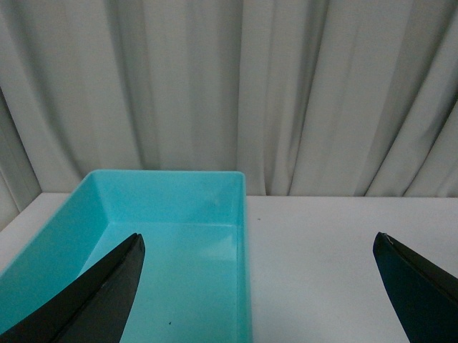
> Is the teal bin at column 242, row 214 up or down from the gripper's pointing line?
down
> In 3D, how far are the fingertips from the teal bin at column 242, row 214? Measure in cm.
27.8 cm
